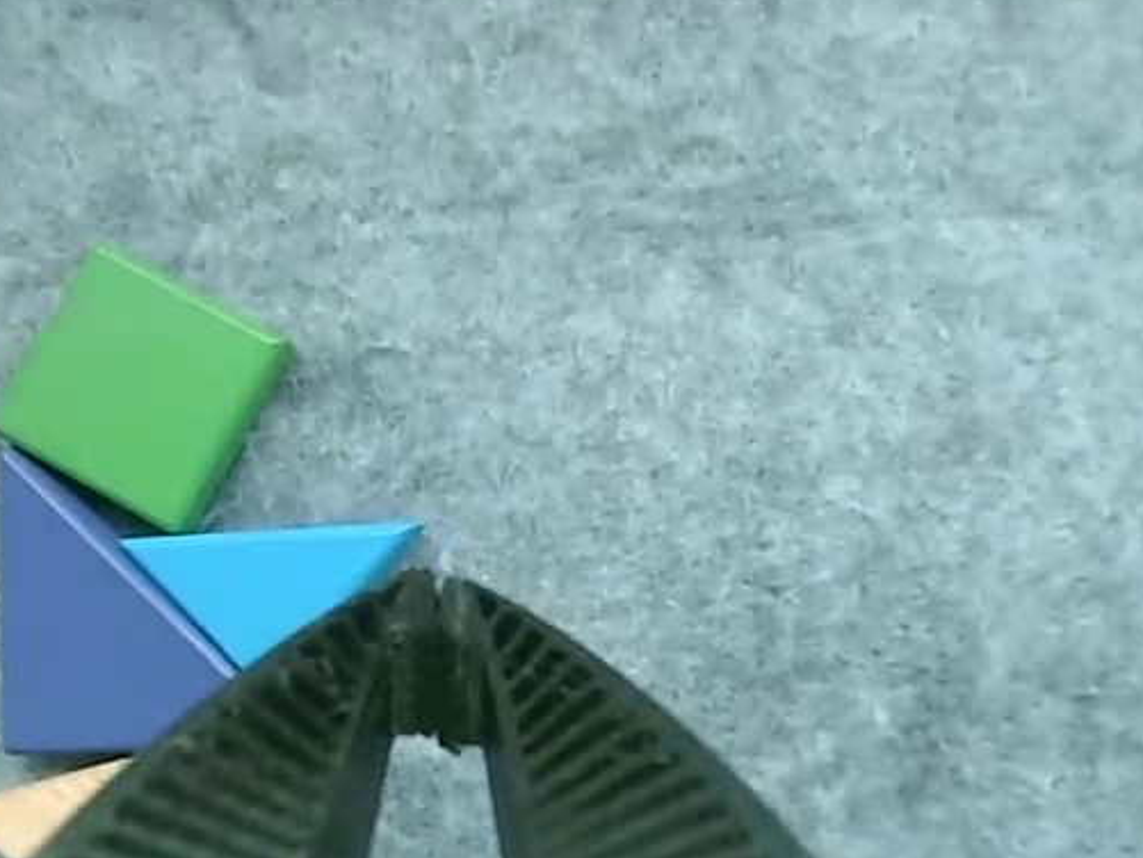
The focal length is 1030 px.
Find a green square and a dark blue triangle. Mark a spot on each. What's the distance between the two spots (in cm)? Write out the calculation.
Green square: at (140, 382), depth ~ 16.1 cm
Dark blue triangle: at (65, 635), depth ~ 15.7 cm
Gap in the image plane ~ 4.0 cm
Depth gap = 16.1 - 15.7 = 0.4 cm
Distance = sqrt(gap in the image plane**2 + depth gap**2) = sqrt(4.0**2 + 0.4**2) = 4.0 cm
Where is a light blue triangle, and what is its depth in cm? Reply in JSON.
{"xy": [263, 576], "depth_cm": 15.5}
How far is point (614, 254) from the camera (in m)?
0.170
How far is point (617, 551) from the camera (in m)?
0.162
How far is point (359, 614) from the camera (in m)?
0.117
